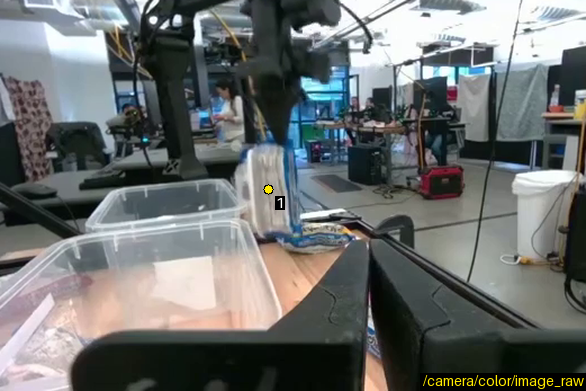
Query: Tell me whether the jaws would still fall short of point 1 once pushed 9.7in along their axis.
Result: Yep.
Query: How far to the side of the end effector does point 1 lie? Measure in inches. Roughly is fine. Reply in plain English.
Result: Measured left/right from the fingertips, point 1 sits 4in left.
